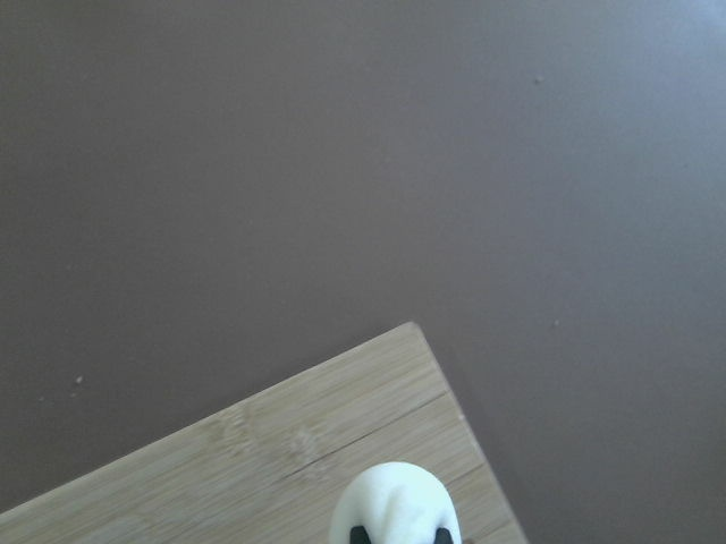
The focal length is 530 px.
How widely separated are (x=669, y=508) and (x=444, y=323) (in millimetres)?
139

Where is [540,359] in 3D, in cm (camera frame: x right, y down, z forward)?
(9.1, 4.4, 27.2)

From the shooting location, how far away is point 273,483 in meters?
0.21

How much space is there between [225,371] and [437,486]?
110 mm

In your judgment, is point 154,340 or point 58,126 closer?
point 154,340

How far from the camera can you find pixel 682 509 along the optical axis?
254 millimetres

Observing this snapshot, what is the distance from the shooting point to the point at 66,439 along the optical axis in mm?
216

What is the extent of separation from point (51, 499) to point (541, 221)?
0.27 metres

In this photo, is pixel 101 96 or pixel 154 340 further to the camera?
pixel 101 96

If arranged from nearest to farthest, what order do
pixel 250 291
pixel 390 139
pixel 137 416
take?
pixel 137 416 < pixel 250 291 < pixel 390 139

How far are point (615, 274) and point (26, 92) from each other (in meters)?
0.33

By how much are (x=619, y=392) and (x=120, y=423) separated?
0.24 m

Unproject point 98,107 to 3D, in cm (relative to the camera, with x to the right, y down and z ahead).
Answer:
(-14.0, -8.9, 27.8)

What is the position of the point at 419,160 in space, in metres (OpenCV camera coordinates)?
(0.032, -0.066, 0.305)

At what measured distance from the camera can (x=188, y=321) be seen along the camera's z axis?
244mm

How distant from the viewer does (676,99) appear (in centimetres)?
37.3

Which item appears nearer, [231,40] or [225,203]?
[225,203]

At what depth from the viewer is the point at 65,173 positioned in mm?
260

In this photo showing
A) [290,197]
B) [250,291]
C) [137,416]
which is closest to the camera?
[137,416]

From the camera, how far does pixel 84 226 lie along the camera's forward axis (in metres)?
0.25

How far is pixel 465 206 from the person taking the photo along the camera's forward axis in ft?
0.98

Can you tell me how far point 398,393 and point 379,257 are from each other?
0.07 meters

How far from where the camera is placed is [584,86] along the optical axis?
1.175ft
